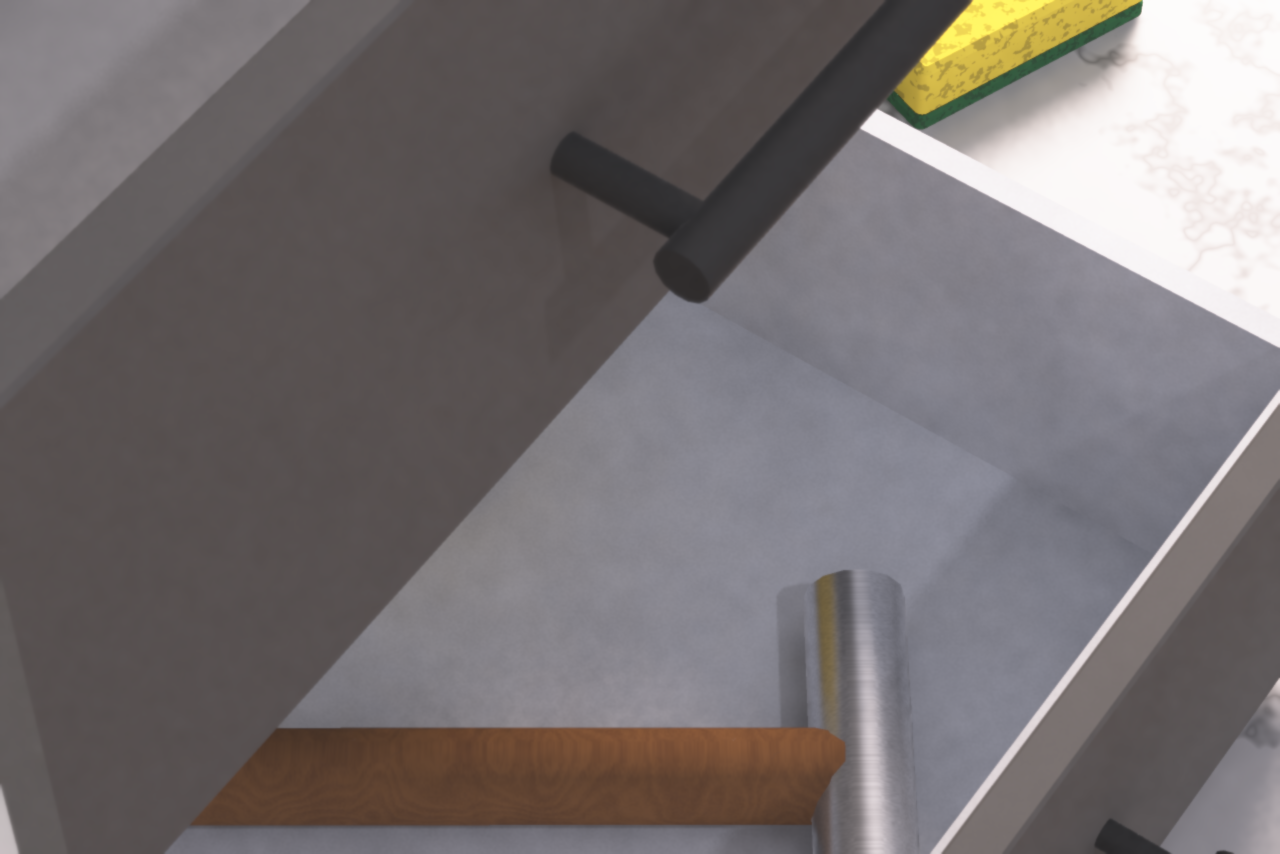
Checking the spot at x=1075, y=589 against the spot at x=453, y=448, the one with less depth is the spot at x=453, y=448.
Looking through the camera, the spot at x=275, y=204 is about 51 cm away.
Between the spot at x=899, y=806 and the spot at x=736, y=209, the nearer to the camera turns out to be the spot at x=736, y=209.
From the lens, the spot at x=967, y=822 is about 79 cm away.
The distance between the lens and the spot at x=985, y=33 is 109 cm.
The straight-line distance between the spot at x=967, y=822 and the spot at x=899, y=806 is 13 cm.
